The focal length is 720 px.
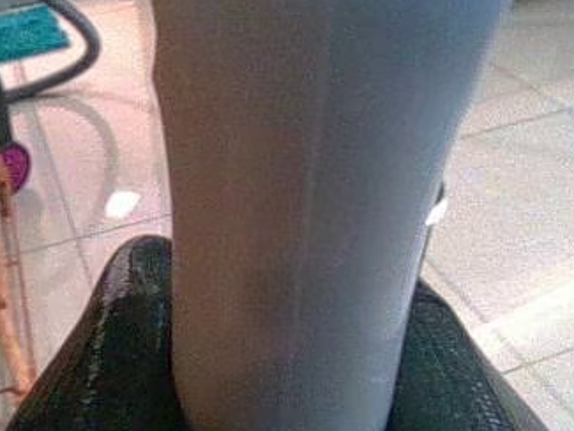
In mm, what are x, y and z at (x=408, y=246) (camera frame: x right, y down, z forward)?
(9, 2, 56)

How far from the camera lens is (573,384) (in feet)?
3.37

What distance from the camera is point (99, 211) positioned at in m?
1.26

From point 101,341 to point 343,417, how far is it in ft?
0.08

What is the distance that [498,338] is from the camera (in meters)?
1.09

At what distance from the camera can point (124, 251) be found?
0.08m

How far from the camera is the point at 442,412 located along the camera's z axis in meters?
0.07

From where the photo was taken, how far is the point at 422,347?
7.2cm

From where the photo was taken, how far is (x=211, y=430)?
6.2 cm

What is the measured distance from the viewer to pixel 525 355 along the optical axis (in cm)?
106.1

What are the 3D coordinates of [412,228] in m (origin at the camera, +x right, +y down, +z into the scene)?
(0.009, 0.001, 0.056)

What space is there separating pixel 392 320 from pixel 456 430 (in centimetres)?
1.3
